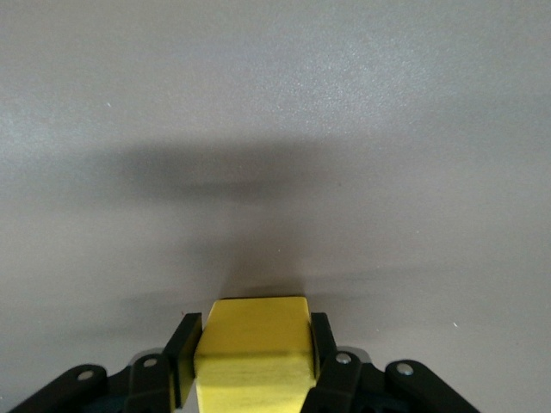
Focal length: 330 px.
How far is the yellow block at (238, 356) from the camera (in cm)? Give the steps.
Physical size ≈ 4.5 cm
Opposite edges: (194, 358), (312, 354)
Size in the image = √((312 - 194)² + (358 - 354)²) = 118 px
Distance from the camera = focal length × physical size / size in the image = 330 × 4.5 / 118 = 12.6 cm
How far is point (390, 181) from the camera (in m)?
0.159
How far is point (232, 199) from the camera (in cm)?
16.4
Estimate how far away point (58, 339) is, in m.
0.184
